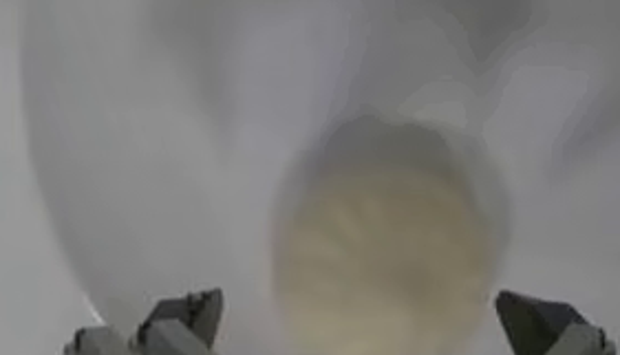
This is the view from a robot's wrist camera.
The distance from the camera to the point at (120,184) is 0.28 m.
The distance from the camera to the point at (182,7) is 0.26 m.
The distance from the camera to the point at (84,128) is 0.28 m.
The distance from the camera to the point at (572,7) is 0.27 m.
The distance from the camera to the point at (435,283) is 0.29 m.
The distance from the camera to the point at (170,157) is 0.28 m.
